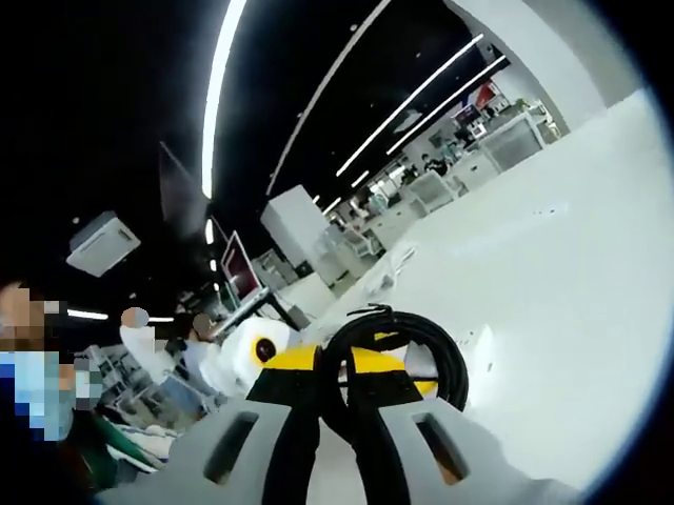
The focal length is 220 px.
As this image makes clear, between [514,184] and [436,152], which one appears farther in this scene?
[436,152]

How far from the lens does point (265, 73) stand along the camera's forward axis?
177.7 centimetres

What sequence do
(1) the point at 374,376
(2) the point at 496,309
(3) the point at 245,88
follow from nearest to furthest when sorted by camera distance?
(1) the point at 374,376, (2) the point at 496,309, (3) the point at 245,88

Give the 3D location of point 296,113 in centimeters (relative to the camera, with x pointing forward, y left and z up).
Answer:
(279.0, 57.0, 204.2)

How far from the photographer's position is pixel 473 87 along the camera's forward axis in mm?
3471

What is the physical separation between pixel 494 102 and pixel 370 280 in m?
5.870

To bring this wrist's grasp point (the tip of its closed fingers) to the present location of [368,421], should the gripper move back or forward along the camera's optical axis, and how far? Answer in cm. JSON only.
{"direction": "back", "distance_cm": 7.2}

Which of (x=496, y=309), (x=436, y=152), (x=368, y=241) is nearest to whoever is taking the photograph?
(x=496, y=309)

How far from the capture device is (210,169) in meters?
2.347

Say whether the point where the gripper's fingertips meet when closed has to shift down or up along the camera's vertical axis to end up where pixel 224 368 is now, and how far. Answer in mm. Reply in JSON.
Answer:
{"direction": "down", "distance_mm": 54}

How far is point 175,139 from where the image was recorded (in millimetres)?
1716

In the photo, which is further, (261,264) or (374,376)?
(261,264)

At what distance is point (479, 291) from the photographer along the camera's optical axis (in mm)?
282

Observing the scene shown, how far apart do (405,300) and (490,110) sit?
17.345 ft

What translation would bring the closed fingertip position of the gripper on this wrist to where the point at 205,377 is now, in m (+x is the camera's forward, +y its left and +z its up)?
(0.033, 0.134, -0.063)

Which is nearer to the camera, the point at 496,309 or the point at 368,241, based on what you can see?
the point at 496,309

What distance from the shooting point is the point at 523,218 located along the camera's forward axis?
32.9 centimetres

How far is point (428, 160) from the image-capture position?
4.554m

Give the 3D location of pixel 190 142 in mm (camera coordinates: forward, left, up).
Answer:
(1910, 1643, 1240)

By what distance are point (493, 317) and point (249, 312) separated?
2.502 ft

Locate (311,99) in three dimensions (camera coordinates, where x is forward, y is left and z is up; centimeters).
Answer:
(261.5, 34.1, 216.2)

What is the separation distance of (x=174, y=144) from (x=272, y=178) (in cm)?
257.1

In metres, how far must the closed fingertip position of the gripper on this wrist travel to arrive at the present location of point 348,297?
0.615

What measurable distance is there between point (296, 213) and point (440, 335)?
16.312 feet

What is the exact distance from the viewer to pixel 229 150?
8.990 ft

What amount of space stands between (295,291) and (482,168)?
2.252m

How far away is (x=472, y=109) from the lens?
347.2 centimetres
